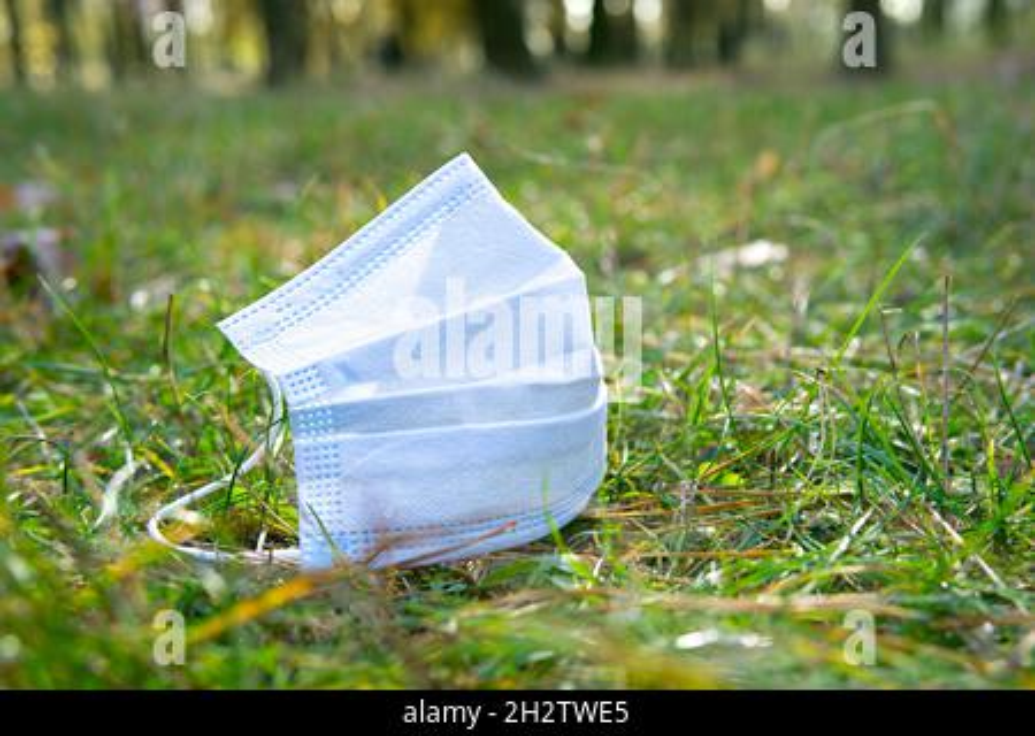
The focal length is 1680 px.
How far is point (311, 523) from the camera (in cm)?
49.6
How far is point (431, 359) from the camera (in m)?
0.505
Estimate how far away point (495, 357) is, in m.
0.513
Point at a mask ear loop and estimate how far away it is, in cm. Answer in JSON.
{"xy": [226, 481], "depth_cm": 54.4}
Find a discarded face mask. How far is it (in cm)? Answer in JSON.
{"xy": [431, 385], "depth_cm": 50.1}
